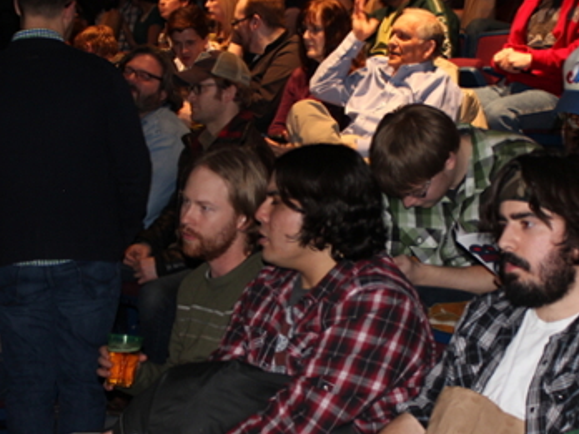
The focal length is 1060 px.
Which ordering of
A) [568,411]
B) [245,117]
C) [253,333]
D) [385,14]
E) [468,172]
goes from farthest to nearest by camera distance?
1. [385,14]
2. [245,117]
3. [468,172]
4. [253,333]
5. [568,411]

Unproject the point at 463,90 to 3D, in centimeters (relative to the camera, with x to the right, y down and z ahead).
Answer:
(79, -57, 477)

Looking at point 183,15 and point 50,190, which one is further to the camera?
point 183,15

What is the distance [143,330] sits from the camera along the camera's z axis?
3.92m

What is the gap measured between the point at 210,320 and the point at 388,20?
9.28ft

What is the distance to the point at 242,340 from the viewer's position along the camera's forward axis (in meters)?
2.88

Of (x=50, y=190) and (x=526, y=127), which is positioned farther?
(x=526, y=127)

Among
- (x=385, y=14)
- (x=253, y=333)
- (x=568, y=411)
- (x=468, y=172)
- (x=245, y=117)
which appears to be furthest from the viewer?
(x=385, y=14)

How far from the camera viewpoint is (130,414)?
2567mm

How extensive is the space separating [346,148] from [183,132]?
2.26 m

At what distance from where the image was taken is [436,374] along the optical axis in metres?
2.43

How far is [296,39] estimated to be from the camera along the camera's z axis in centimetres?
581

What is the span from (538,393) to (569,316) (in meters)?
0.20

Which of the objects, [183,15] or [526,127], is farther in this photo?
[183,15]

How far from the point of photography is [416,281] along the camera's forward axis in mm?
3312

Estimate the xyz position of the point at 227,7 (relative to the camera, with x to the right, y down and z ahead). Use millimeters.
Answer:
(-417, -1405, 7107)

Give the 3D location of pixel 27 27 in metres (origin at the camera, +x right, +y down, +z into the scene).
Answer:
(-0.88, -0.64, 3.59)

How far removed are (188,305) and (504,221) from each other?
1.27m

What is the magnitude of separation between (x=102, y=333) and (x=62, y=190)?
1.67 ft

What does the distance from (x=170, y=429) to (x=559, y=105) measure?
1648 mm

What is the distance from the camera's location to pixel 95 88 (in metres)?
3.53

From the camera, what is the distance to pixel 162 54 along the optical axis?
515cm

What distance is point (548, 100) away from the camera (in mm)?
5113
